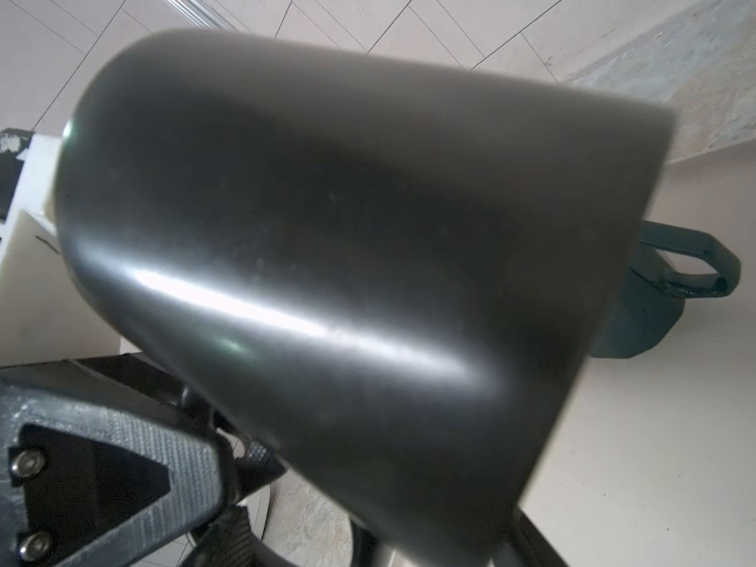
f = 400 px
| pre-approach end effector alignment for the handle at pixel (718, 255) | Right 18.7 cm, then up 0.9 cm. |
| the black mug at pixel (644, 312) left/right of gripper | Right. |
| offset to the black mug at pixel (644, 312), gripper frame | Right 17.4 cm, then down 3.7 cm, then forward 16.4 cm. |
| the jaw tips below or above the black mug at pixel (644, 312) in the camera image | Below. |
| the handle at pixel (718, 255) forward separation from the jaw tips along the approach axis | 14.0 cm. |
